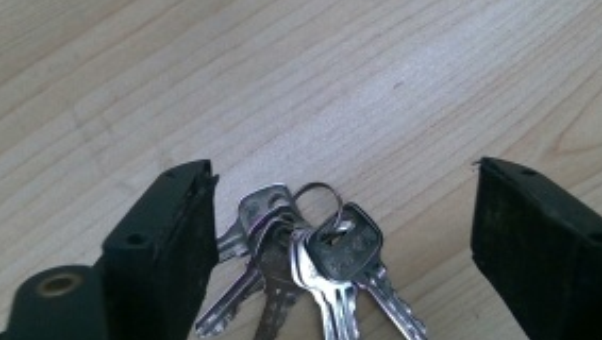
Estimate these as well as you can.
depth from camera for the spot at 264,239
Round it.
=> The camera is 6in from the spot at 264,239.
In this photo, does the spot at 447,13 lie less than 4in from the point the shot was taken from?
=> no
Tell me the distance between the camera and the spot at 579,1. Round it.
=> That's 6in.
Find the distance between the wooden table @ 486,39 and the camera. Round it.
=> Roughly 6in.
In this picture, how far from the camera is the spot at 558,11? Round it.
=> 6in from the camera.
